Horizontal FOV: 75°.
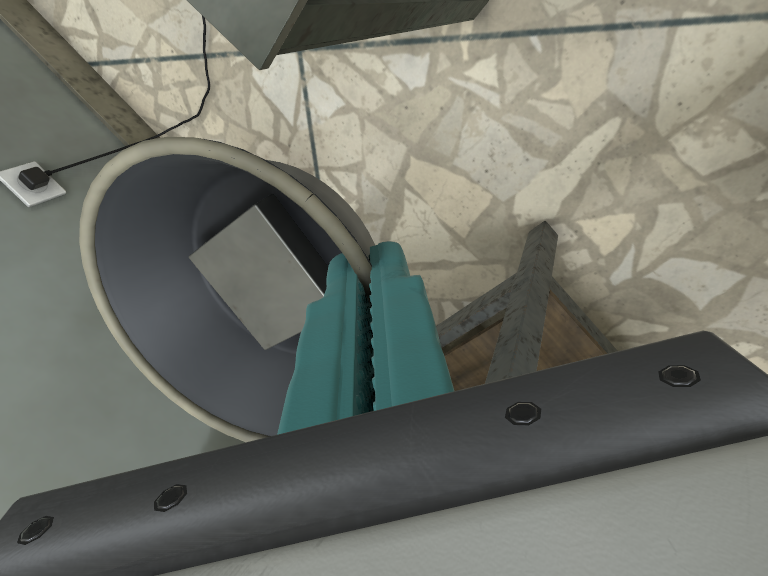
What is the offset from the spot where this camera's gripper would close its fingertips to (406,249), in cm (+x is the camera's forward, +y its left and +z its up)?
(99.5, -5.7, 8.6)

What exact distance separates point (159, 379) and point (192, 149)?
12.0 centimetres

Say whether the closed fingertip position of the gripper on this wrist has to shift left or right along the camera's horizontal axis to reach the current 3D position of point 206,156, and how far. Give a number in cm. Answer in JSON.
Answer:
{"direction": "left", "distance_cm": 5.1}

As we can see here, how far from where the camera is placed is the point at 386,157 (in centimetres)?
108.9

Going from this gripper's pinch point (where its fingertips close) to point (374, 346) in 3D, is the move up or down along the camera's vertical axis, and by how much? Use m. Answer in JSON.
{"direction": "down", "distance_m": 0.018}

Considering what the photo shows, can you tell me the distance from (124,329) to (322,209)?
128 millimetres

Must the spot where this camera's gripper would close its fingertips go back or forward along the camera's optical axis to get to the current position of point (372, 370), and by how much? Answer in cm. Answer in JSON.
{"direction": "back", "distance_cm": 5.2}

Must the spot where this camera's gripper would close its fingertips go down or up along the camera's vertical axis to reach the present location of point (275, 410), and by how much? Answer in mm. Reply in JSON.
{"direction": "down", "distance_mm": 60}

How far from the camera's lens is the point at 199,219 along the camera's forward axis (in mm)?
229

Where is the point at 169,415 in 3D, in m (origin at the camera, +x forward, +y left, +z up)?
(0.931, 0.397, -0.236)

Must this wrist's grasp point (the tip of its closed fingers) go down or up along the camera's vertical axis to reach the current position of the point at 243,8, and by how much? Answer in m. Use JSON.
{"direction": "up", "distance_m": 0.171}

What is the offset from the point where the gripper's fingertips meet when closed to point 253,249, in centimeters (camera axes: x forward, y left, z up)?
(2.1, 4.9, 1.2)

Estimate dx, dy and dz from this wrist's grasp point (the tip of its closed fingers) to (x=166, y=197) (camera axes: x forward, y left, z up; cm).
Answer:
(2.2, 8.5, 3.3)

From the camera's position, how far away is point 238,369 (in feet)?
0.80

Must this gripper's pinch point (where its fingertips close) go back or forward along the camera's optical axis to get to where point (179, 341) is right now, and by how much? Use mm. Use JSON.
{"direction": "forward", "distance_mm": 52}

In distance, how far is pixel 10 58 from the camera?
1111mm

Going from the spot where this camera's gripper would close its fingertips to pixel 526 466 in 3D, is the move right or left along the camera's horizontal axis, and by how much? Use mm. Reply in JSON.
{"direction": "right", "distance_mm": 21}

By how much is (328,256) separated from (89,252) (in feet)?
0.31

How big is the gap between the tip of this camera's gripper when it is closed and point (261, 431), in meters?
0.10

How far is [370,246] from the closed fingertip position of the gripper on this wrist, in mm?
13
